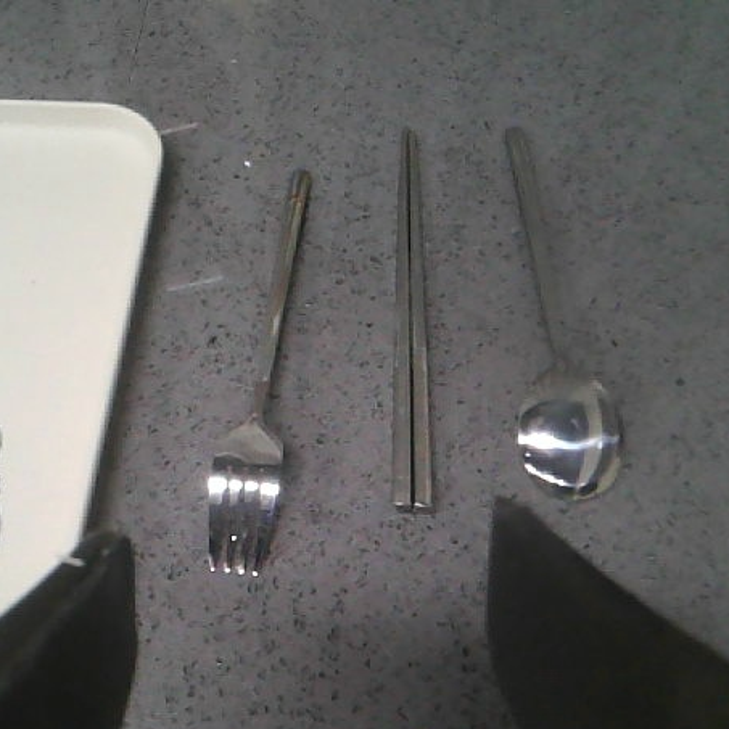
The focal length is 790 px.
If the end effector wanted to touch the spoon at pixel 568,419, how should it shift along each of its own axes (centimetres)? Right: 9.4 centimeters / down: 4.9 centimeters / forward: 16.9 centimeters
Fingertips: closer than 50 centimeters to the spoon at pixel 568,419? Yes
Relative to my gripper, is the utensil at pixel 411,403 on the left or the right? Right
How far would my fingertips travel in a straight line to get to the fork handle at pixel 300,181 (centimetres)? 26.7 centimeters
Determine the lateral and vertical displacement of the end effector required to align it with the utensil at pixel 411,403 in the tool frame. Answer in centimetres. Right: 3.7 centimeters / down: 4.5 centimeters
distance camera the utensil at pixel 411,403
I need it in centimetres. 29.6 centimeters
